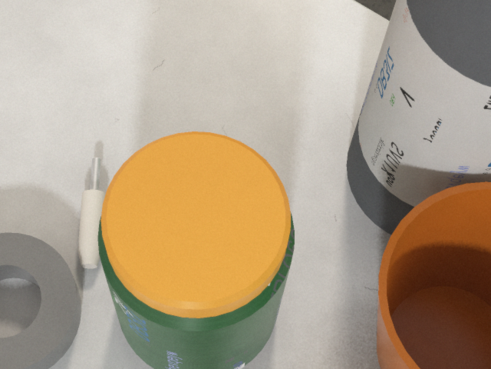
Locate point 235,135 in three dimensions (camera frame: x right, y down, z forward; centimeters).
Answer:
(-0.5, -2.3, 48.0)

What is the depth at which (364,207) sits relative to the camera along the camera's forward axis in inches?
18.21

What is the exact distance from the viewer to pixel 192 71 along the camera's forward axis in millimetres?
492

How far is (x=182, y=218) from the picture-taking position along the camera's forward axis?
13.51 inches

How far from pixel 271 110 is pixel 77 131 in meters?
0.094

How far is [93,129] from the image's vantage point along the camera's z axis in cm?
47.8

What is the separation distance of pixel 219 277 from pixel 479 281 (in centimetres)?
15.3

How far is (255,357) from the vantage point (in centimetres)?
43.2

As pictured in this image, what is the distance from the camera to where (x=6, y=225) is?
45.8 cm

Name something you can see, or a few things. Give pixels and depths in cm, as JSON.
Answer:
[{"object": "jar", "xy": [196, 250], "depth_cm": 33.9}]

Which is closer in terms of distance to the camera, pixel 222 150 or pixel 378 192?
pixel 222 150

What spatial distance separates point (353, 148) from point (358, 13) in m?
0.089

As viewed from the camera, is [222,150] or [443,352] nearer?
[222,150]

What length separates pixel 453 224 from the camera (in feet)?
1.315

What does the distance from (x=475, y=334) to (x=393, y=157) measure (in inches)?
3.78

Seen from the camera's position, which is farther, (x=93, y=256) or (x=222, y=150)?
(x=93, y=256)

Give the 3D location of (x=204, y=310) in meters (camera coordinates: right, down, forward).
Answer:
(-0.014, 0.042, 0.336)

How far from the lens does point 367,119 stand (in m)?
0.416
